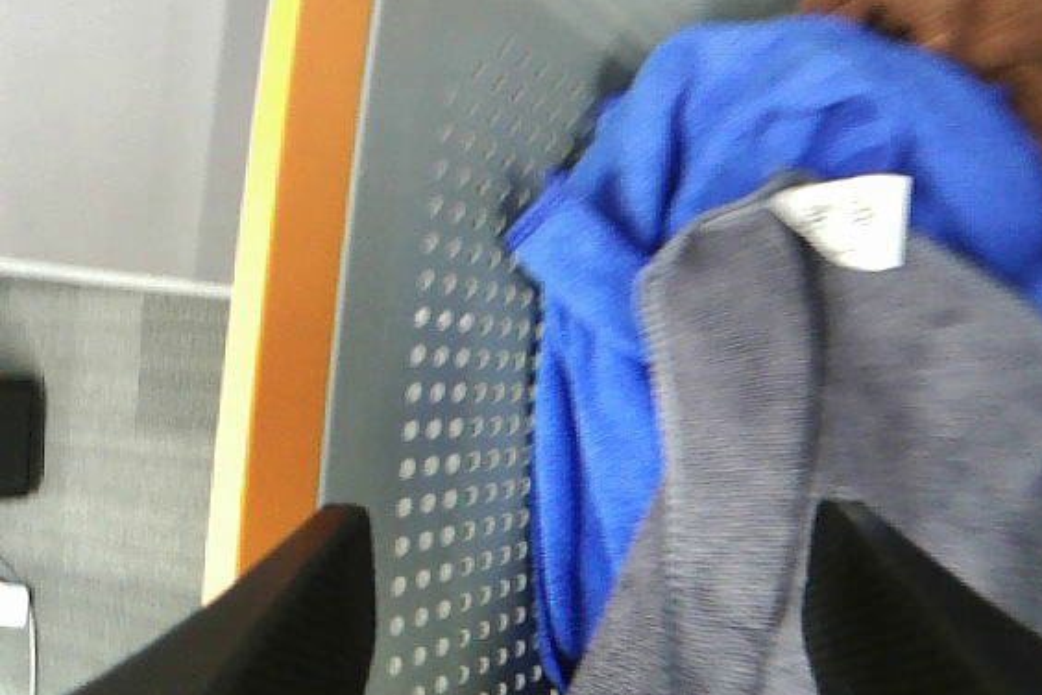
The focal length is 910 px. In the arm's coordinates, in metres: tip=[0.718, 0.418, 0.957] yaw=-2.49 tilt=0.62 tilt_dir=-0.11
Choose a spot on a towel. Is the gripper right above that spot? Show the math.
Towel: pixel (885, 481)
Spot straight below the gripper: (817, 471)
Offset right in the image ≈ 0.018 m
Offset up in the image ≈ -0.001 m
Image right, in the arm's axes = (cos(yaw), sin(yaw)) = (cos(-2.49), sin(-2.49)) = (-0.795, -0.606)
Image up, in the arm's axes = (-sin(yaw), cos(yaw)) = (0.606, -0.795)
Move = offset right × image right + offset up × image up = 0.018 × (-0.795, -0.606) + (-0.001) × (0.606, -0.795) = (-0.015, -0.010) m
Target = tip + move = (0.718, 0.418) + (-0.015, -0.010) = (0.703, 0.408) m
Length of the move = √((-0.015)² + (-0.010)²) = 0.018 m
Lined up (within 0.02 m)? 0.018 < 0.02, so yes
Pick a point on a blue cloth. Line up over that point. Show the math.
Blue cloth: pixel (778, 130)
Spot straight below the gripper: (817, 471)
Offset right in the image ≈ -0.014 m
Offset up in the image ≈ 0.097 m
Image right, in the arm's axes = (cos(yaw), sin(yaw)) = (cos(-2.49), sin(-2.49)) = (-0.795, -0.606)
Image up, in the arm's axes = (-sin(yaw), cos(yaw)) = (0.606, -0.795)
Move = offset right × image right + offset up × image up = -0.014 × (-0.795, -0.606) + 0.097 × (0.606, -0.795) = (0.070, -0.069) m
Target = tip + move = (0.718, 0.418) + (0.070, -0.069) = (0.788, 0.349) m
Length of the move = √(0.070² + (-0.069)²) = 0.098 m
Lined up to begin with (within 0.02 m)? 0.098 ≥ 0.02, so no
